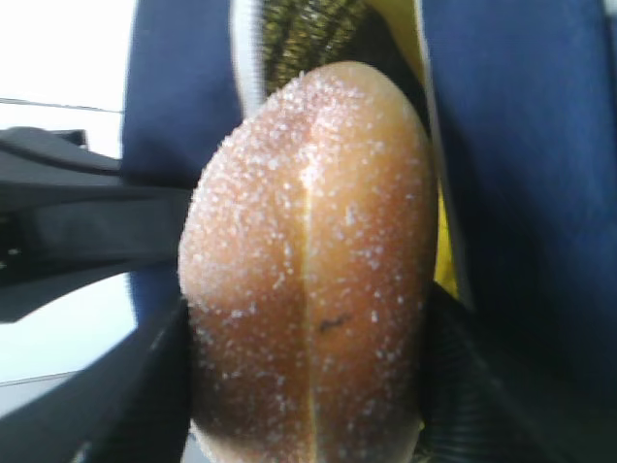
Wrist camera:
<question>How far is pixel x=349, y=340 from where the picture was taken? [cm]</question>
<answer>Roughly 9.5 cm.</answer>
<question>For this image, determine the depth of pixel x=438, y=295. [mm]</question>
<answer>Its depth is about 106 mm.</answer>
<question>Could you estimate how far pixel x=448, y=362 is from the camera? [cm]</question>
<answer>Its depth is about 9.2 cm.</answer>
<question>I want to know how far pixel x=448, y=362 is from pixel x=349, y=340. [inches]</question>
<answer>Best guess: 0.8 in.</answer>
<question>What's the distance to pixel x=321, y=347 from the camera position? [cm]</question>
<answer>9.6 cm or so.</answer>
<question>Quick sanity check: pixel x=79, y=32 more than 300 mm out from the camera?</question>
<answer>Yes</answer>
